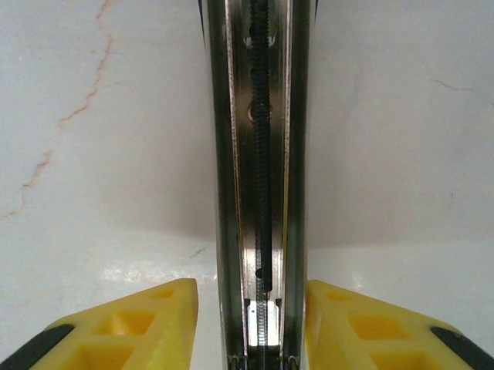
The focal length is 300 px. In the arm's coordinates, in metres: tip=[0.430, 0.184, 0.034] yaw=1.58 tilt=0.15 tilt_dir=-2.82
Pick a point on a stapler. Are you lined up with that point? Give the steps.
Stapler: at (261, 154)
Where the gripper would land: (249, 293)
Gap right in the picture ≈ 0.002 m
Gap up in the picture ≈ 0.045 m
Picture right, in the arm's axes = (cos(yaw), sin(yaw)) = (cos(1.58), sin(1.58)) = (-0.009, 1.000)
Picture up, in the arm's axes = (-sin(yaw), cos(yaw)) = (-1.000, -0.009)
Move = gap right * picture right + gap up * picture up = 0.002 * (-0.009, 1.000) + 0.045 * (-1.000, -0.009) = (-0.045, 0.002) m
Goal = tip + move = (0.430, 0.184) + (-0.045, 0.002) = (0.385, 0.186) m
Length of the move = sqrt((-0.045)^2 + 0.002^2) = 0.045 m
Lined up (within 0.02 m)? 0.045 >= 0.02, so no
